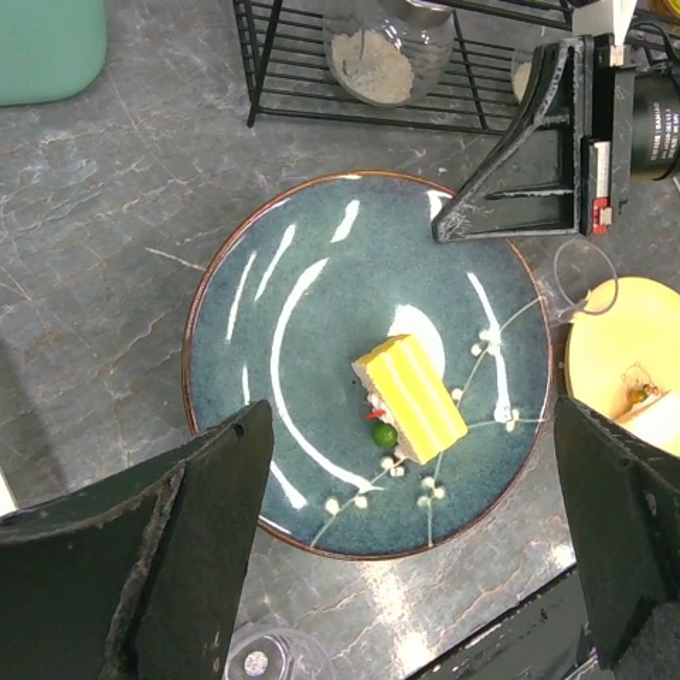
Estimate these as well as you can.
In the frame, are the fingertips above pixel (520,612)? Yes.
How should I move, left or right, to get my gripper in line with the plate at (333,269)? Left.
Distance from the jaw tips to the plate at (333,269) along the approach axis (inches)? Roughly 5.7 in.
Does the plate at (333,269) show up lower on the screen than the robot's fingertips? No.
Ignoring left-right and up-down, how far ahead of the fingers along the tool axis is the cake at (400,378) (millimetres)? Roughly 93 mm.
